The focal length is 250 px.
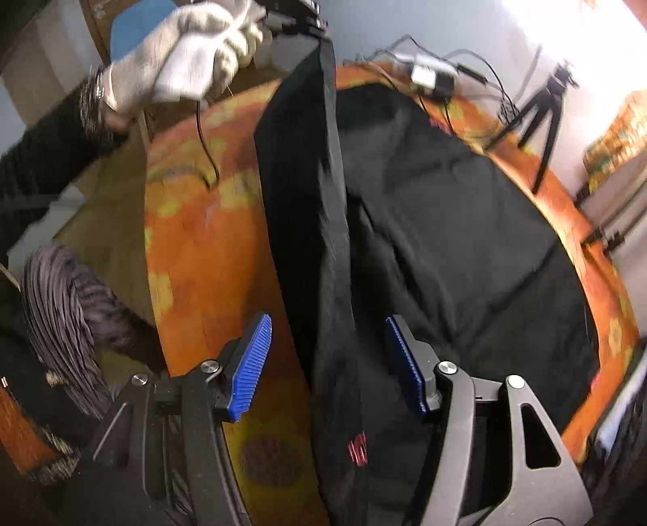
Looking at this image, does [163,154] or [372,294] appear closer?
[372,294]

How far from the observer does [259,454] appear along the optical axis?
0.168 meters

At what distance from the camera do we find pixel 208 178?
1.034ft

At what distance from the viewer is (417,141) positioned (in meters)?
0.304

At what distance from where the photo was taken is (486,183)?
25.5 cm

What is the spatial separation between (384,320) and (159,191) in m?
0.372

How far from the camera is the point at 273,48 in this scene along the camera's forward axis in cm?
107.7

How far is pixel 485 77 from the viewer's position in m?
0.306

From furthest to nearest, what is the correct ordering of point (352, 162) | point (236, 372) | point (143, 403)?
point (352, 162) → point (236, 372) → point (143, 403)

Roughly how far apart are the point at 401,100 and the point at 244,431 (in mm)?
503

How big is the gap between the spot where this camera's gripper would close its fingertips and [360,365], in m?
0.072

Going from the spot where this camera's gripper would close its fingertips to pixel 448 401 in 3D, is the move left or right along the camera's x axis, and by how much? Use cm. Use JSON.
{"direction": "right", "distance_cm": 3.5}

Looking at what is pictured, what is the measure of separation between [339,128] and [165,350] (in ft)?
1.156

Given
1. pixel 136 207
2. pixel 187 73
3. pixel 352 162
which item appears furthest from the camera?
pixel 136 207

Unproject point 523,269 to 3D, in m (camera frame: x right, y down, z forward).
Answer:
(0.208, 0.012, 0.198)

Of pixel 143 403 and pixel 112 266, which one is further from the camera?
pixel 112 266

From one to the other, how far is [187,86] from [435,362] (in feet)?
0.748

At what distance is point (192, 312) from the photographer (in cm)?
23.3

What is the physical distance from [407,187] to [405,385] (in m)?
0.227

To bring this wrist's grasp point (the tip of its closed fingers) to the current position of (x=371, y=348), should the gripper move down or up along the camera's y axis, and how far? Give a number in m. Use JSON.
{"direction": "down", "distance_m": 0.033}

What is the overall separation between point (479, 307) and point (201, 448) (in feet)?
0.718

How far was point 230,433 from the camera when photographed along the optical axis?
0.177m

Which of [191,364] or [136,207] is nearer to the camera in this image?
[191,364]

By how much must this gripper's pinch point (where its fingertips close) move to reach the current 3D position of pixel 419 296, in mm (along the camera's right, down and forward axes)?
(75, -5, 58)

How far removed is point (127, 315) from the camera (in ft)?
1.172

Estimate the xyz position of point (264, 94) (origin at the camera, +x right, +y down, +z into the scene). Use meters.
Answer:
(-0.121, -0.327, 0.411)

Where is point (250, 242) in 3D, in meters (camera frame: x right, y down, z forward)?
(-0.081, -0.016, 0.264)
